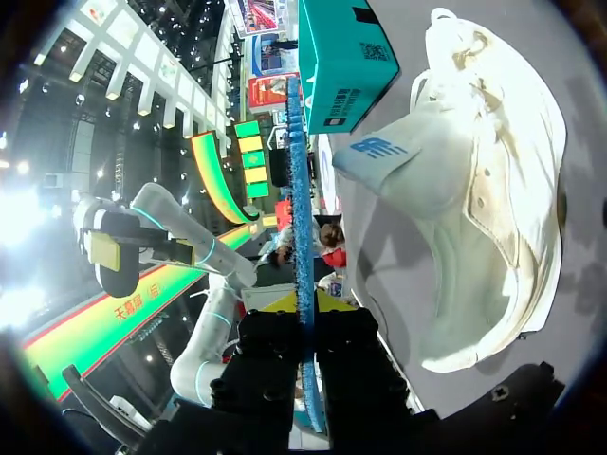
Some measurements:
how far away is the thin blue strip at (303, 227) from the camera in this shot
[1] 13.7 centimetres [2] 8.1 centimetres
[2] 8.1 centimetres
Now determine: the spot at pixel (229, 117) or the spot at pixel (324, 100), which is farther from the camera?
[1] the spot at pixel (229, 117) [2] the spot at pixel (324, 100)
[1] the spot at pixel (229, 117)
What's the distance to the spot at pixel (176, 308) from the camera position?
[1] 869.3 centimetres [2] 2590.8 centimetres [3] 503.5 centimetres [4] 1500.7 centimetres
[3] 503.5 centimetres
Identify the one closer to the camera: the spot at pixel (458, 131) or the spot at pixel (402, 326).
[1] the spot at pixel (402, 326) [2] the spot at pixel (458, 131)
[2] the spot at pixel (458, 131)
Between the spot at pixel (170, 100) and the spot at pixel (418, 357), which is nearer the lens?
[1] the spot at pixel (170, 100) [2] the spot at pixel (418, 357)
[2] the spot at pixel (418, 357)
